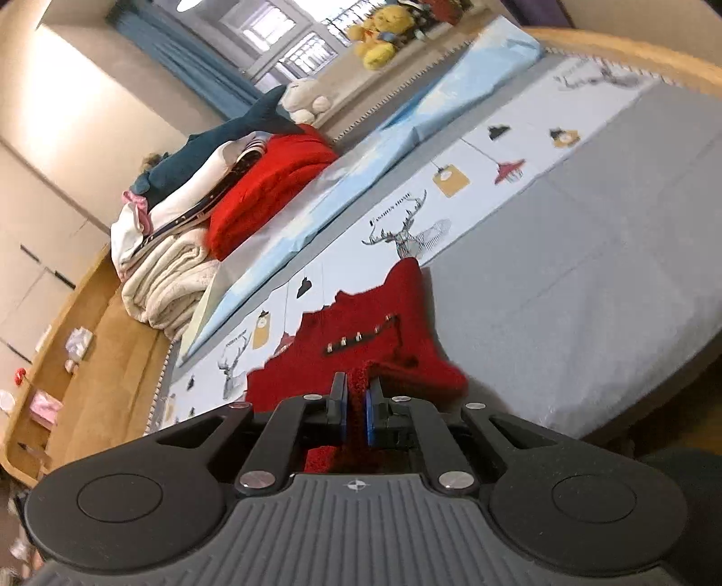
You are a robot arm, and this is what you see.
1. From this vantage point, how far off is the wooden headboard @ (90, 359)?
In this image, the depth of the wooden headboard @ (90, 359) is roughly 112.1 centimeters.
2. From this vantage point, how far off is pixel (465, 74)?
In this image, the depth of pixel (465, 74) is roughly 80.0 centimeters.
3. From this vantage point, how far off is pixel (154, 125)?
In this image, the depth of pixel (154, 125) is roughly 128.0 centimeters.
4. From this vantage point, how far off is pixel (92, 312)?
In this image, the depth of pixel (92, 312) is roughly 123.5 centimeters.
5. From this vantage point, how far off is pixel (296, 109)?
In this image, the depth of pixel (296, 109) is roughly 139.3 centimeters.
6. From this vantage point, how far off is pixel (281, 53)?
In this image, the depth of pixel (281, 53) is roughly 178.1 centimeters.
